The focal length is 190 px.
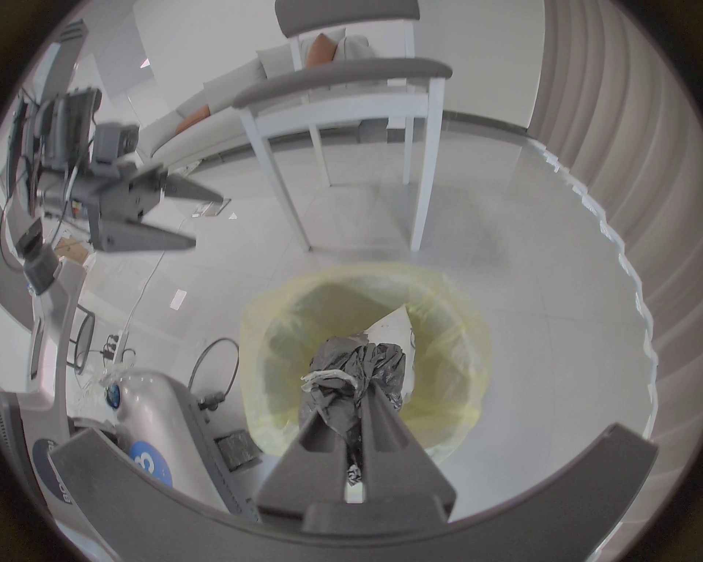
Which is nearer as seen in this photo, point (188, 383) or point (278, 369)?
point (278, 369)

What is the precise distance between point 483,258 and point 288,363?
1.856 feet

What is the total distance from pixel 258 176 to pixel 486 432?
1.455 metres

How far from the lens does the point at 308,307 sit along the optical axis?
0.746ft

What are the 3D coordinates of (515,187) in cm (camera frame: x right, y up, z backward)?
(77.2, 44.0, -66.0)

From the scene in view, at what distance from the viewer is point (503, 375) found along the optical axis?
1.050 feet

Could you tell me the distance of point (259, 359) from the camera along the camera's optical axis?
0.548 feet

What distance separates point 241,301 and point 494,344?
686 mm

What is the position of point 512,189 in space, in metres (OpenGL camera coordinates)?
(0.746, 0.425, -0.655)

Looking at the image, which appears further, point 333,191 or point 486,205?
point 333,191

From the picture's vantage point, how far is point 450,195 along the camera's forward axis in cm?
65.6

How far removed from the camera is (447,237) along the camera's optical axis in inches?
21.42

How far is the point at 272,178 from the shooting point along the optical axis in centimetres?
38.7

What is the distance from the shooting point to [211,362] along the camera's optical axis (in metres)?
0.420

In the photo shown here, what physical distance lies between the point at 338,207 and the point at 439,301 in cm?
60.2

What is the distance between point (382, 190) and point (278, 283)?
1.761 ft

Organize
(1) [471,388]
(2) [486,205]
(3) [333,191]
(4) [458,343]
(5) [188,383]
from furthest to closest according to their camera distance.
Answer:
(3) [333,191] → (2) [486,205] → (5) [188,383] → (4) [458,343] → (1) [471,388]

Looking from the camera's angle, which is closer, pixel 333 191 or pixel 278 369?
pixel 278 369

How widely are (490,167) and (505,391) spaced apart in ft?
3.433

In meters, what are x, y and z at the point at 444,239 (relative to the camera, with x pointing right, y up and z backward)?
(0.287, 0.128, -0.541)

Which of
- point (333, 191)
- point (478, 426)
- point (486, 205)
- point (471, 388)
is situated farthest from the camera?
point (333, 191)

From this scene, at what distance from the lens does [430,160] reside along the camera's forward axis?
1.067ft

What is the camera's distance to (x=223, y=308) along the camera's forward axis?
511 mm
